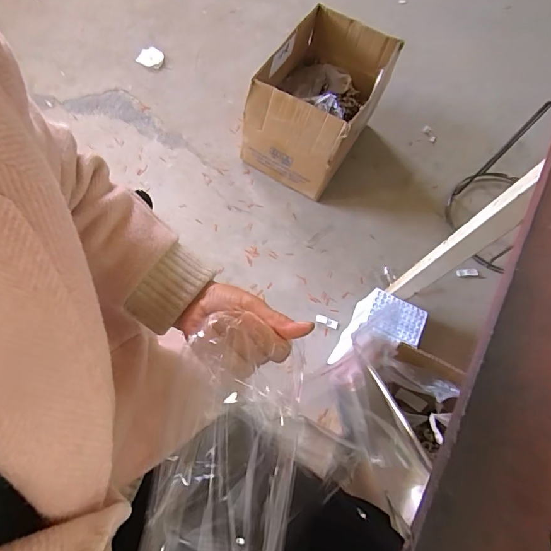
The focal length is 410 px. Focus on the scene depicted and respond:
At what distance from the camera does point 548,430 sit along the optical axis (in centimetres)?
34.3

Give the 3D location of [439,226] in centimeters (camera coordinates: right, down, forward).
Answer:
(48.6, -15.4, 127.3)

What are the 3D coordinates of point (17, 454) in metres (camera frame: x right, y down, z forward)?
(-0.101, 0.069, 0.157)

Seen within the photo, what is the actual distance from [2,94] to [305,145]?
91.5 centimetres

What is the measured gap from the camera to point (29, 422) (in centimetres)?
16.1

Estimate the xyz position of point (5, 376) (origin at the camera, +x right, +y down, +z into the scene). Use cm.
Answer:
(-10.3, 3.8, 15.1)

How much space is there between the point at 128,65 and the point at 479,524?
150.9 centimetres

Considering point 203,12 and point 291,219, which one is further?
point 203,12

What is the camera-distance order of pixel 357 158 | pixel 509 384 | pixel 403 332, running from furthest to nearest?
pixel 357 158 → pixel 403 332 → pixel 509 384

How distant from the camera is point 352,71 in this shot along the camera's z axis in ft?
3.943

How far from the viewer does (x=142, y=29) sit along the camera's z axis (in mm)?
1339

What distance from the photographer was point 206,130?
132.9cm

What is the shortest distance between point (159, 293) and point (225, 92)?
1177 millimetres

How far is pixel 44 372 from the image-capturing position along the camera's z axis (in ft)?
0.567

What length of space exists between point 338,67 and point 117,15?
0.842 m

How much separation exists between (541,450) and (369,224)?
94.7cm

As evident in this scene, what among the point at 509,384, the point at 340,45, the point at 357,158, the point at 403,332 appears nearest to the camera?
the point at 509,384

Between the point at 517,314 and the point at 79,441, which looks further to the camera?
the point at 517,314

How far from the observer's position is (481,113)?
57.11 inches

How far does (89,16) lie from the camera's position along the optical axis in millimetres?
1368

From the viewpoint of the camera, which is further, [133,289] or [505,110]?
[505,110]

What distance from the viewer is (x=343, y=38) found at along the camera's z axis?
3.722 ft

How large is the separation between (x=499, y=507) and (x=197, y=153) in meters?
1.149
